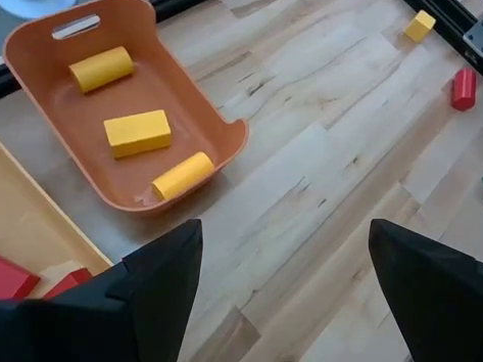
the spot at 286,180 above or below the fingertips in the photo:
above
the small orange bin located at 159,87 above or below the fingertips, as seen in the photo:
above
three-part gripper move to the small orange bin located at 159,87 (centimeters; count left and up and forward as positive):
[12.0, 2.7, 29.9]
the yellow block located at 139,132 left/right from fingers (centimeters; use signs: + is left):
12.6
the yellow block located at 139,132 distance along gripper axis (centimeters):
23.0
